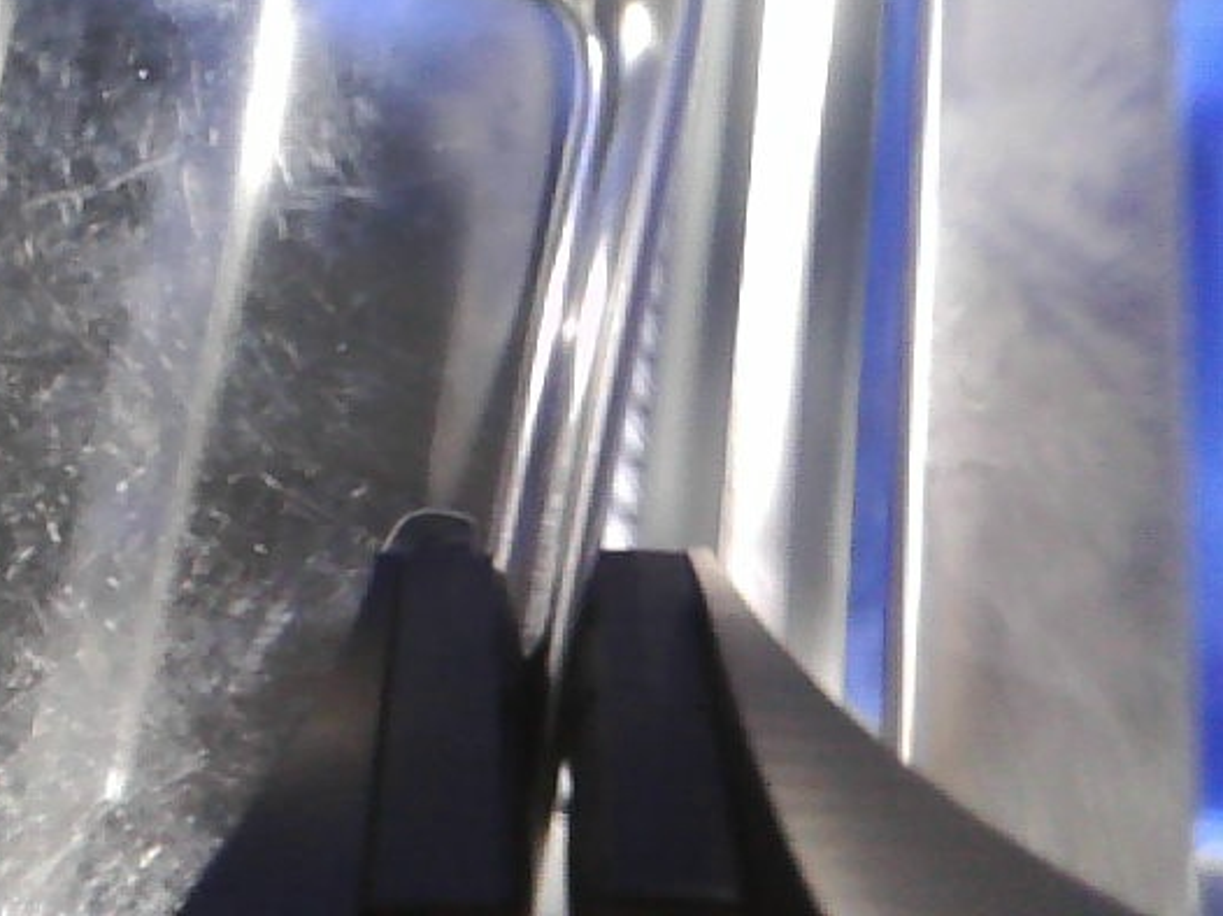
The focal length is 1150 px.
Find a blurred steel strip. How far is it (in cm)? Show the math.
Position in the image: (1052, 380)
Edges: (915, 361), (1182, 355)
Span in the image = sqrt((1182 - 915)**2 + (361 - 355)**2) = 267 px
Physical span ~ 3.6 cm
Distance = focal length * physical span / span in the image = 1150 * 3.6 / 267 = 15.5 cm
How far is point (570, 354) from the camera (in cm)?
19.5
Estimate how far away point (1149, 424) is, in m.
0.155
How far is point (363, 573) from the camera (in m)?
0.187
